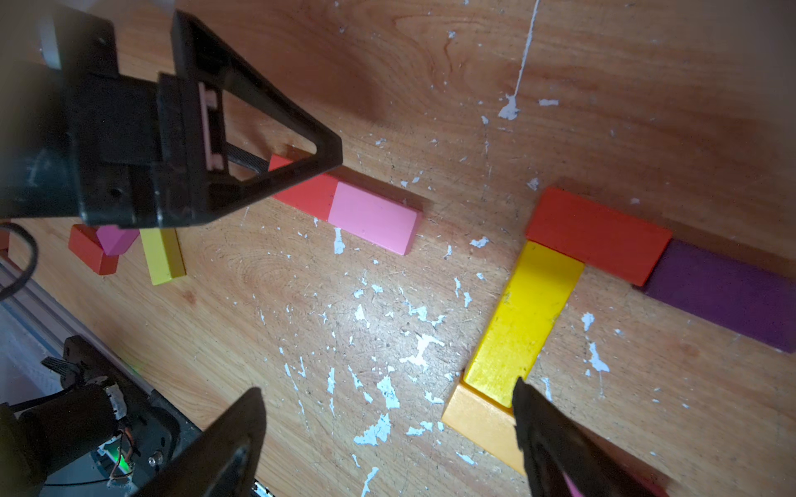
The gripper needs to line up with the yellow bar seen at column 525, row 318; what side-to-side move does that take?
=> 76 mm to the right.
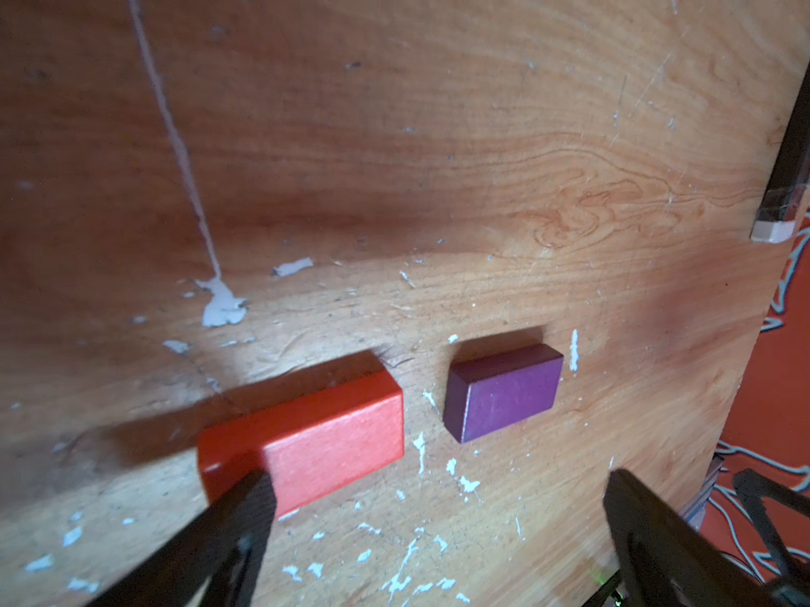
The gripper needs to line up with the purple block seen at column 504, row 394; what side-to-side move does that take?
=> 29 mm to the right.
